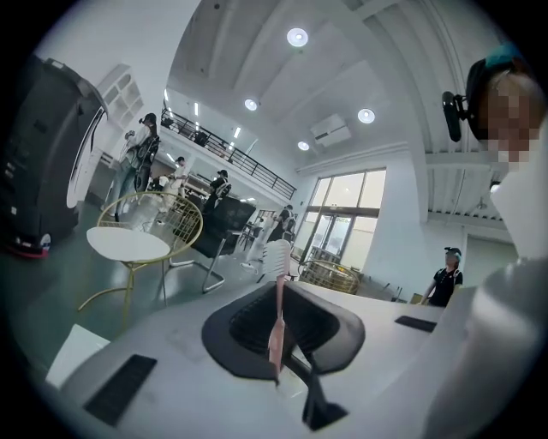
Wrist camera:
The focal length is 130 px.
Q1. Guess how far the surface at (187, 132) is from the lens. Report lengths in metres.
A1. around 3.86 m

Q2. Which of the two, the surface at (199, 160) or the surface at (265, 199), is further from the camera?
A2. the surface at (265, 199)

Q3. If I drew a straight line from the surface at (348, 231) to the surface at (265, 199), how long would it be in metres?
A3. around 3.78 m

Q4. Say how far the surface at (306, 243) is from the surface at (187, 132). Report lengths in metres.
A4. around 6.53 m

Q5. what is distance of the surface at (306, 243) to the camera
Report lengths in metres.
A5. around 5.21 m

Q6. Along the viewing direction, how far away is the surface at (235, 116) in metres?
A6. around 4.30 m

Q7. In this picture, how far from the camera is the surface at (348, 231) in metres?
A7. around 3.90 m

Q8. Let me know the depth of the surface at (255, 112). Report lengths in metres.
A8. around 4.48 m

